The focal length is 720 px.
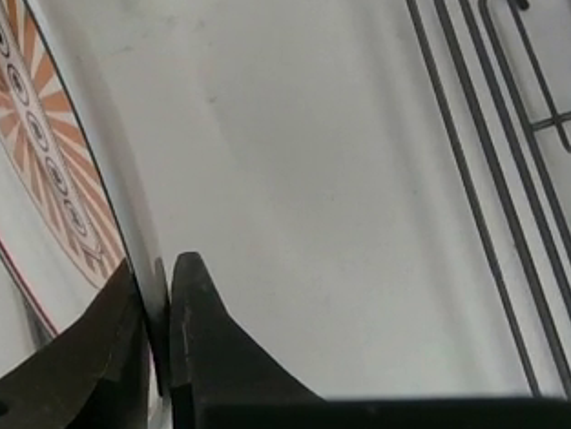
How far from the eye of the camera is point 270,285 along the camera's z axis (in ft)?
1.138

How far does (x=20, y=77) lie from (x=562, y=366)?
231 mm

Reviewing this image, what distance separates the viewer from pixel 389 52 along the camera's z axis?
0.344 metres

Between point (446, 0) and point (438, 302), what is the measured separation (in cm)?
13.6

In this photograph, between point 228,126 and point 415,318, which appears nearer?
point 415,318

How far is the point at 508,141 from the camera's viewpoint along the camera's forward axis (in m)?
0.319

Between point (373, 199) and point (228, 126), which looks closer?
point (373, 199)

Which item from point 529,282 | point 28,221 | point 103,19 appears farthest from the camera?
point 103,19

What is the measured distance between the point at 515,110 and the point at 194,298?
0.792 feet

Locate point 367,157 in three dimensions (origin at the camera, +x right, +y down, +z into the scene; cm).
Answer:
(3.7, -2.6, 34.0)

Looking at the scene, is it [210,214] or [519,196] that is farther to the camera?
[210,214]

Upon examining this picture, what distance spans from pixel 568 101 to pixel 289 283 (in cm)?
14.3

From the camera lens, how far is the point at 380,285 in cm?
32.9

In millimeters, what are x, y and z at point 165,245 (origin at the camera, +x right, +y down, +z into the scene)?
(-63, 16, 371)

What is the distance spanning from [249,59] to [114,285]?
0.873ft

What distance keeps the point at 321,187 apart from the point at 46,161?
16.9 cm

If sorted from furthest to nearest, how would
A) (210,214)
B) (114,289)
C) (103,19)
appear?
(103,19), (210,214), (114,289)

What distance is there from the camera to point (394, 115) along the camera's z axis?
338mm

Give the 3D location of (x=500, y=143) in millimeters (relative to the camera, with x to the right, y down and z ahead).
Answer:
(91, -31, 320)

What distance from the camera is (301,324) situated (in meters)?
0.338

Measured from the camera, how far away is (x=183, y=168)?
374mm

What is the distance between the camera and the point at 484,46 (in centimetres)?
32.9

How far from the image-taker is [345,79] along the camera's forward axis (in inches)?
13.77
